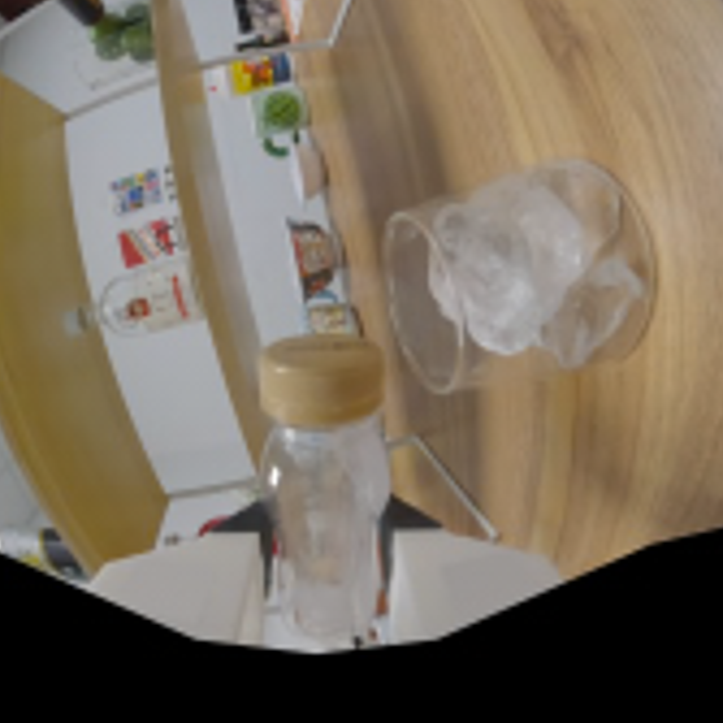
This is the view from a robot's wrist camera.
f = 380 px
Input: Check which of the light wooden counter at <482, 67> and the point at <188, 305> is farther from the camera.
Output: The point at <188, 305> lies farther out.
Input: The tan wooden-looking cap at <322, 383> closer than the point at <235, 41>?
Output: Yes.
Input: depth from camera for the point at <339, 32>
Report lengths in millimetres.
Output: The camera is 274 millimetres from the point at <339, 32>.
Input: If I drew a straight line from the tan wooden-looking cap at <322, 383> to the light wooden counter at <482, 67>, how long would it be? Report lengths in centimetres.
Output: They're about 17.0 centimetres apart.
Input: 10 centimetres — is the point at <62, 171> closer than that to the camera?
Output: No.
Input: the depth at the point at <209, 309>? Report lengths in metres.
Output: I'd estimate 0.173 metres.
